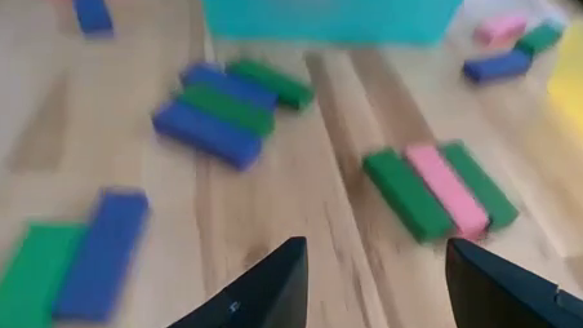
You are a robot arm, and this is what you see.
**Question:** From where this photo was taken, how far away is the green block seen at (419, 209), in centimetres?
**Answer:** Around 26.9 centimetres.

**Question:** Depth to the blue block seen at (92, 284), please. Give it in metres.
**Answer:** Around 0.205 metres.

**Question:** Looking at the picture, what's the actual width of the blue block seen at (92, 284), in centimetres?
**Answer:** Around 2.7 centimetres.

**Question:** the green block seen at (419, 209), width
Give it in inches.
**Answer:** Around 1.1 inches.

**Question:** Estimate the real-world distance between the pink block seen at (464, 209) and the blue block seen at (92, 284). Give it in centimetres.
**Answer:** Around 21.7 centimetres.

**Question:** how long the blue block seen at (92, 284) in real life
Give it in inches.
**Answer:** Around 3.0 inches.

